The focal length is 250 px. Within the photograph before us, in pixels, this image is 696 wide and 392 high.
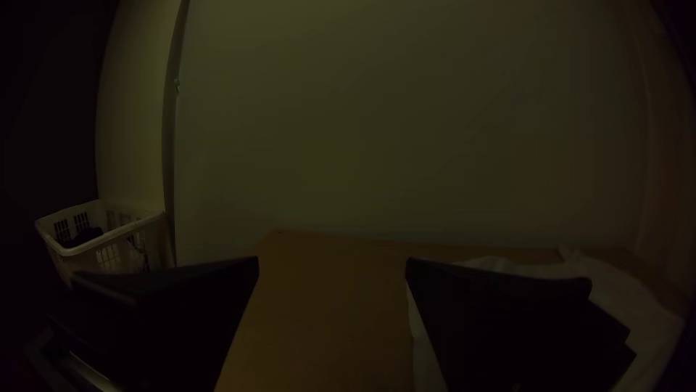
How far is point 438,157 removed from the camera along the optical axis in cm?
52.5

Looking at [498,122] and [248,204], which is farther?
[248,204]

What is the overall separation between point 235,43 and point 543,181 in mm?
897

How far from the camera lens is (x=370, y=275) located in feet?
1.281

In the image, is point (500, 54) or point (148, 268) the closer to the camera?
point (500, 54)

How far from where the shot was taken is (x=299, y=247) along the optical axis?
0.490 meters

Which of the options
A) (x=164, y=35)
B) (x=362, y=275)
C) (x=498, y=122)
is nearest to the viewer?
(x=362, y=275)

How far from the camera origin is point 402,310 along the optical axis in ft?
0.982

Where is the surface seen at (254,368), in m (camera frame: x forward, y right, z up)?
(0.193, -0.076, -0.164)

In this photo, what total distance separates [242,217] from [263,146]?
19.9 cm

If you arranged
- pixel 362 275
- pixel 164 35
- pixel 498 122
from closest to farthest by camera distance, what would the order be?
pixel 362 275
pixel 498 122
pixel 164 35

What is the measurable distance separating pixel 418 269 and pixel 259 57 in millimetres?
629

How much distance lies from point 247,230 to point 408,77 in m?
0.557

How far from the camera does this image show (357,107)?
1.753ft

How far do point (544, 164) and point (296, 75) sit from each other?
669mm

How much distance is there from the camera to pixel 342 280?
37.2cm

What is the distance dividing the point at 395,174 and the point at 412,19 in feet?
1.266

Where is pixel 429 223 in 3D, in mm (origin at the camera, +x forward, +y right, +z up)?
(561, 229, -57)

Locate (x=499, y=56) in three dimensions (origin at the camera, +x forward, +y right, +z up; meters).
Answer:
(0.437, 0.411, 0.351)

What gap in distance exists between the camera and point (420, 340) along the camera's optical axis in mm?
238

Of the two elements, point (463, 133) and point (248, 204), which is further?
point (248, 204)

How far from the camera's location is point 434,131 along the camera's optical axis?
51.4cm

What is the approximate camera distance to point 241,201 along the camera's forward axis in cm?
63.3
